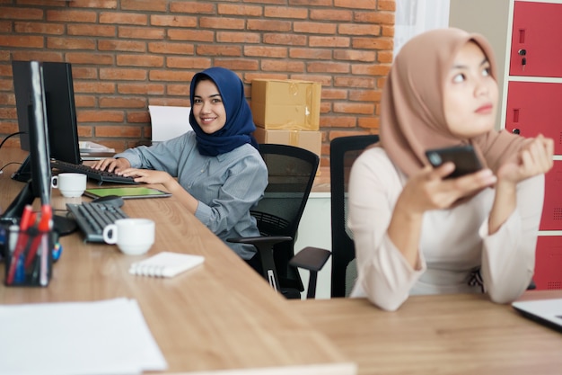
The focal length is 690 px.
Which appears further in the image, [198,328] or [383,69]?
[383,69]

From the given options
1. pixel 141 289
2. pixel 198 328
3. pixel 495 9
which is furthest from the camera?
pixel 495 9

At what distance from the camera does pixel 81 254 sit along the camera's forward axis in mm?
1415

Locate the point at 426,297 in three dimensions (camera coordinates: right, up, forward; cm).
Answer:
(30, -22, 140)

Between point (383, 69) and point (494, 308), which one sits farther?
point (383, 69)

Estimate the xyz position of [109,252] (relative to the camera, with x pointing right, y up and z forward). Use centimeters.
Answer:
(-36, -13, 143)

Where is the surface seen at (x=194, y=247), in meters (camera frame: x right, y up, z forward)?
(-0.19, -0.13, 1.50)

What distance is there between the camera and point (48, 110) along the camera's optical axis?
88.6 inches

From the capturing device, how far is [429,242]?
152cm

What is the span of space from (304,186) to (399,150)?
97 centimetres

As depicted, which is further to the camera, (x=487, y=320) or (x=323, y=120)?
(x=323, y=120)

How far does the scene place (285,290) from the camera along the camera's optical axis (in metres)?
2.41

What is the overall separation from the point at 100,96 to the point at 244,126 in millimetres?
1145

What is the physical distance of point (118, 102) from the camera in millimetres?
3643

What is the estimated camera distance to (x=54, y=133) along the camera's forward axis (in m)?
2.28

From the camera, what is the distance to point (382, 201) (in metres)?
1.46

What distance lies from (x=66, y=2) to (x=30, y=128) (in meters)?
2.21

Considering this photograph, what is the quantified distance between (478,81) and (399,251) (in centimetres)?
42

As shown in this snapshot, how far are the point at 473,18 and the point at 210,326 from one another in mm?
2905

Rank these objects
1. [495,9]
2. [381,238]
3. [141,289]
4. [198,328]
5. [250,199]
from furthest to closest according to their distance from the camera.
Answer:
[495,9]
[250,199]
[381,238]
[141,289]
[198,328]

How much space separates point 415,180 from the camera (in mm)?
1203

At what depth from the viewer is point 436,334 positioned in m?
1.20

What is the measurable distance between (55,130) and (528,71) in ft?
7.42
